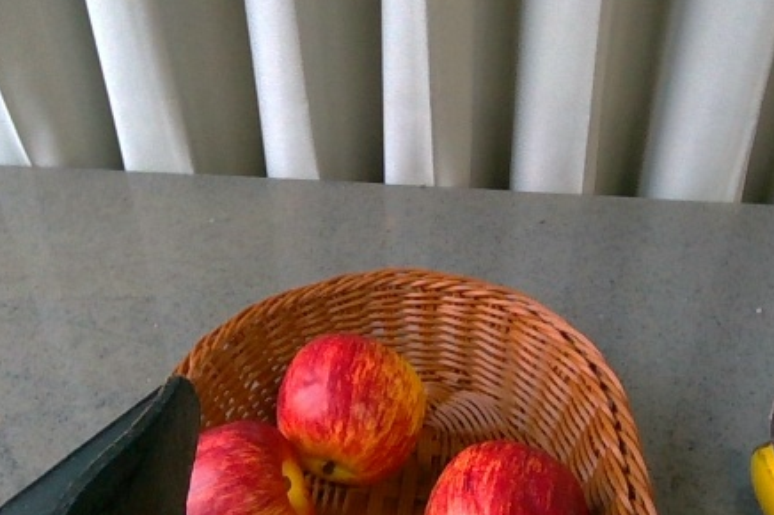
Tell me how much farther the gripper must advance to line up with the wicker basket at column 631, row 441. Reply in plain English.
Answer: Moving straight along its axis, the tool tip reaches the level of the wicker basket at column 631, row 441 after 15.3 cm.
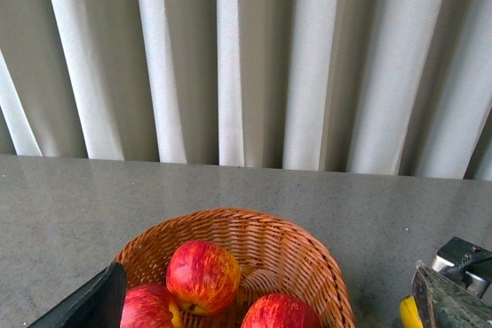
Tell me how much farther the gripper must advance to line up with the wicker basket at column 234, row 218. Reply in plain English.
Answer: Moving straight along its axis, the tool tip reaches the level of the wicker basket at column 234, row 218 after 29.1 cm.
